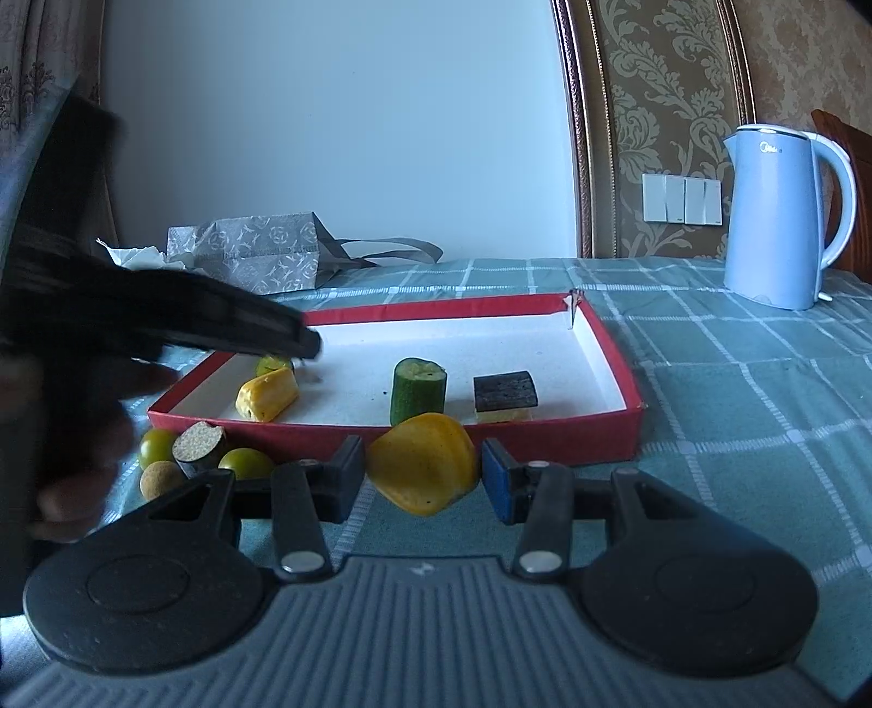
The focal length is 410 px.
In the real world, how wide is the soft-looking yellow fruit chunk at pixel 422,463 (cm)? Leave out the unit.
3.7
Camera distance of the green tomato at pixel 249,463 (cm)? Leave out the unit.
18.9
